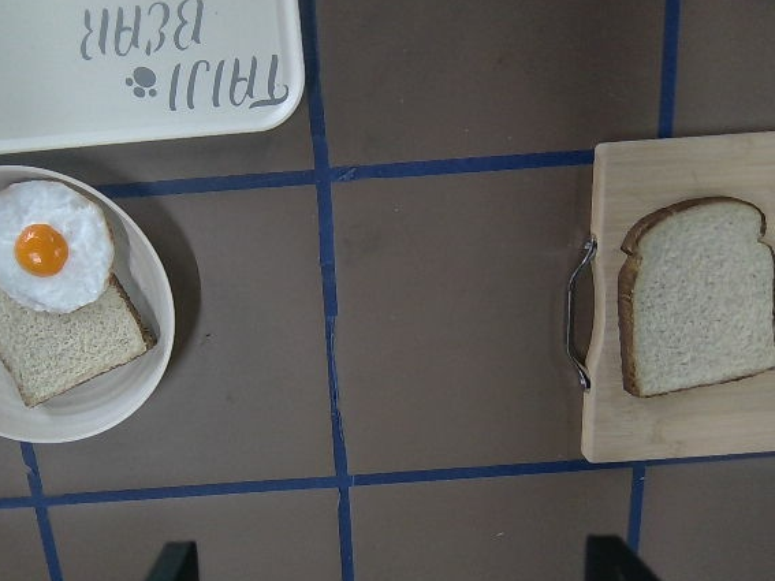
- the bread located at column 697, row 274 vertical displacement from TCP boresight, wrist camera (inches): up by 2.4
- gripper approach offset of the tray located at column 7, row 73 (inches): 11.1
- end effector aim correction toward the tray located at column 7, row 73 (inches): left by 9.2 and up by 7.6
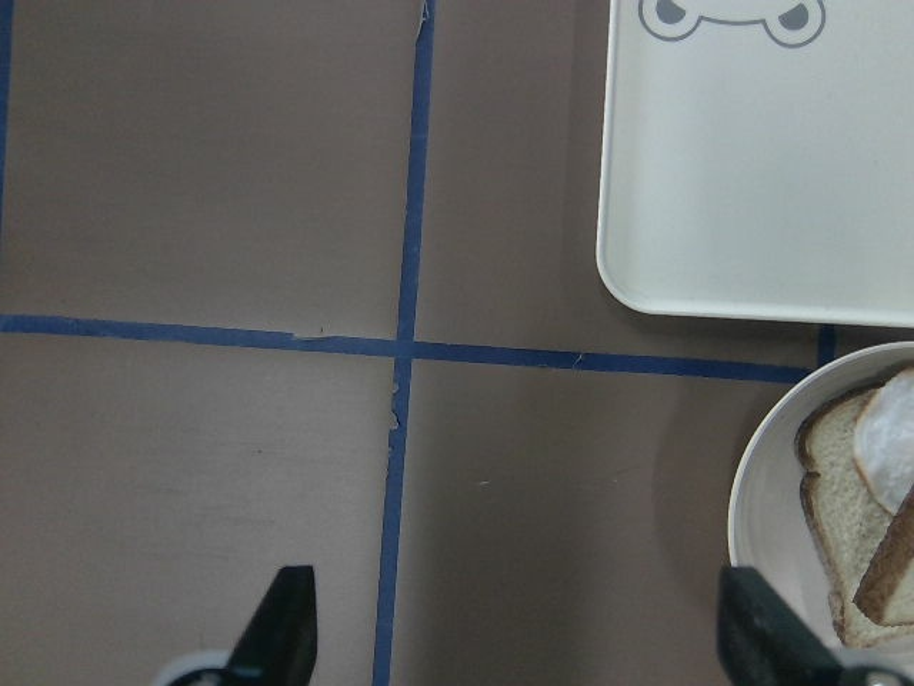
- the tray located at column 757, row 179 vertical displacement from TCP boresight, wrist camera (inches): up by 5.0
- gripper approach offset of the bread located at column 849, row 525 (inches): 7.7
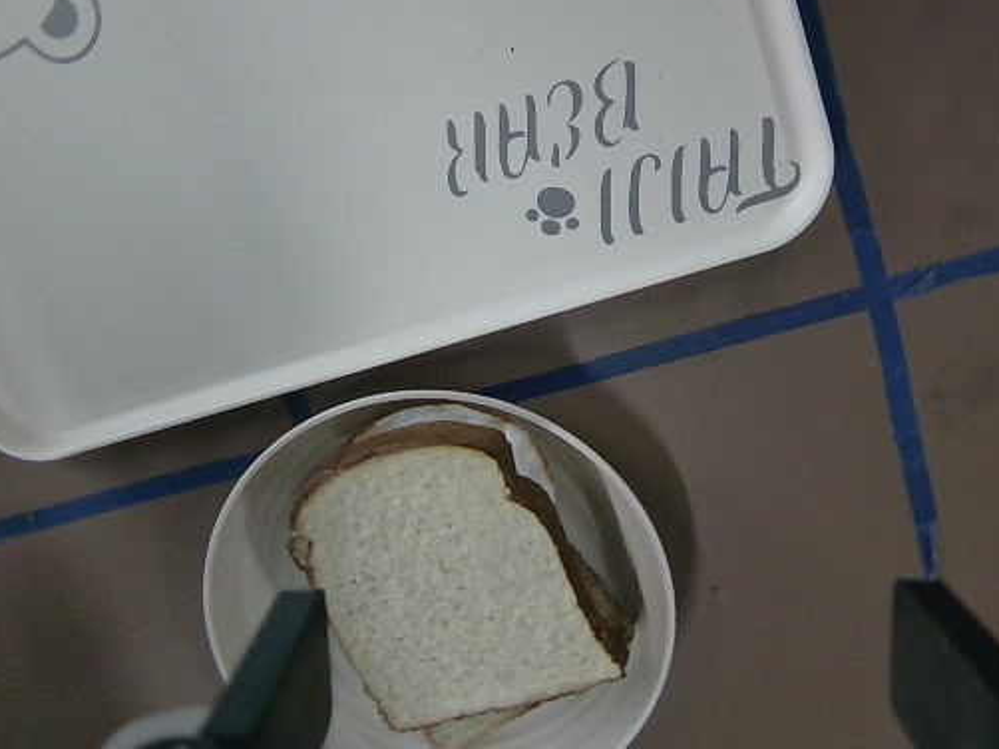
- the tray located at column 289, row 90 vertical displacement from TCP boresight, wrist camera (inches): up by 4.2
- gripper approach offset of the plate located at column 249, row 568 (inches): 9.1
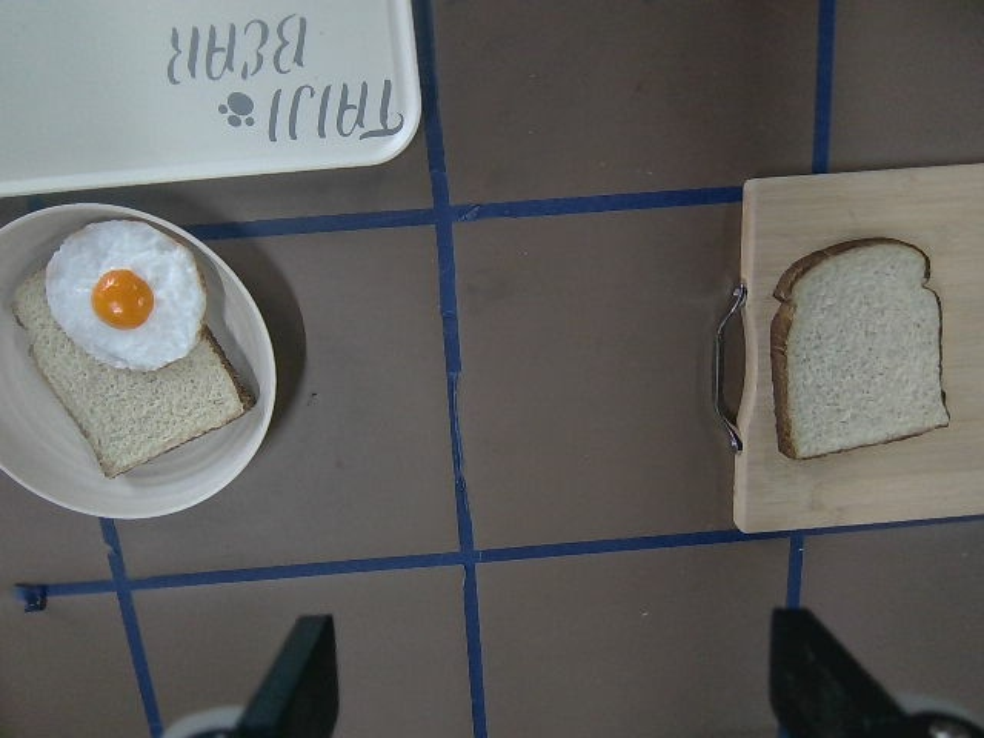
- the bread located at column 855, row 337 vertical displacement from TCP boresight, wrist camera (inches): up by 1.8
- gripper approach offset of the tray located at column 927, row 475 (inches): 13.0
